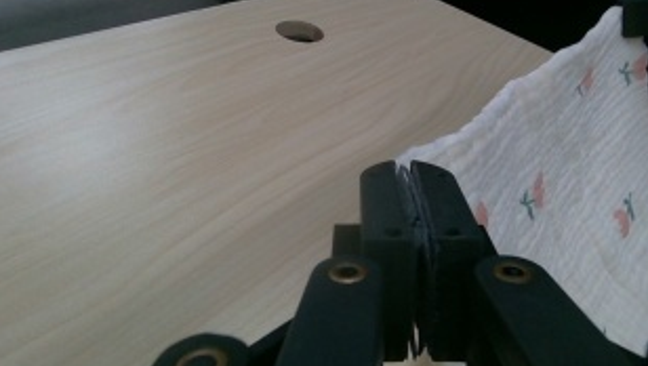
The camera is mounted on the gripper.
1. Compute the norm of the vector from the spot at pixel column 64, row 362 to the spot at pixel column 129, row 175. Report lengths in centimetres.
11
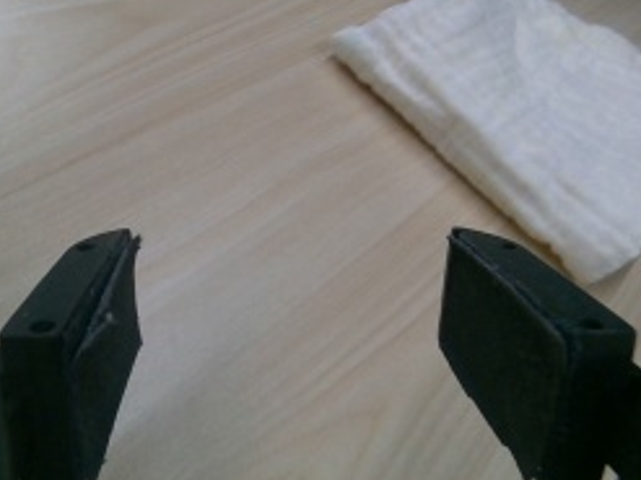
2. Compute the norm of the vector from the spot at pixel column 9, row 115 to the cloth located at column 554, row 105. Report lengths in centimetres.
22
